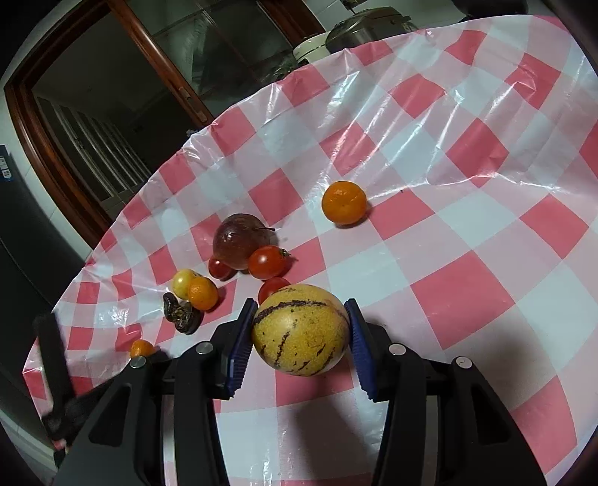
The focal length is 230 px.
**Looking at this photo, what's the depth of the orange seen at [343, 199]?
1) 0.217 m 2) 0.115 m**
1) 0.217 m

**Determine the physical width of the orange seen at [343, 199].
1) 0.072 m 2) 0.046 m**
2) 0.046 m

